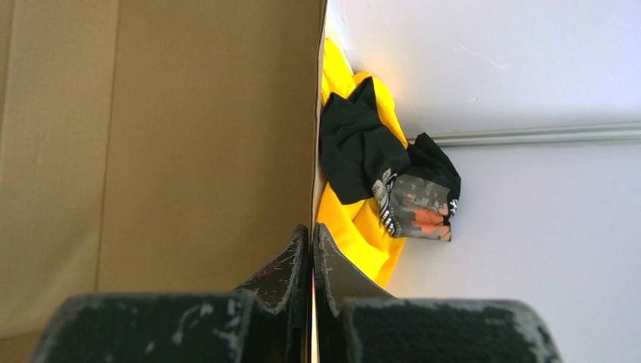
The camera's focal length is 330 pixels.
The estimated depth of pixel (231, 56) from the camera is 20 centimeters.
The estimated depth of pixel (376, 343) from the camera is 3 centimeters.
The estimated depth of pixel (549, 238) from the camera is 59 centimeters.
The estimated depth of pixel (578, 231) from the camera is 58 centimeters.
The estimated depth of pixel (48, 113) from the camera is 23 centimeters.
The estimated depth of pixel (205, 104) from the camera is 21 centimeters.
